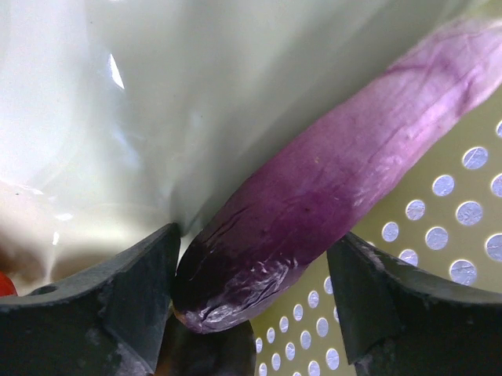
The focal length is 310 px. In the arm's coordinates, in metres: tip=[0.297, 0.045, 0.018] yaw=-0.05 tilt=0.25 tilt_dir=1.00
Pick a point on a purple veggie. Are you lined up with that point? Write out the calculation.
Purple veggie: at (300, 203)
Where the gripper would land: (250, 226)
Offset right in the image ≈ 0.013 m
Offset up in the image ≈ 0.042 m
Image right, in the arm's axes = (cos(yaw), sin(yaw)) = (cos(-0.05), sin(-0.05)) = (0.999, -0.050)
Image up, in the arm's axes = (-sin(yaw), cos(yaw)) = (0.050, 0.999)
Move = offset right × image right + offset up × image up = 0.013 × (0.999, -0.050) + 0.042 × (0.050, 0.999) = (0.015, 0.041) m
Target = tip + move = (0.297, 0.045) + (0.015, 0.041) = (0.312, 0.086) m
Distance to move = √(0.015² + 0.041²) = 0.044 m
Lined up (within 0.02 m)? 0.044 ≥ 0.02, so no
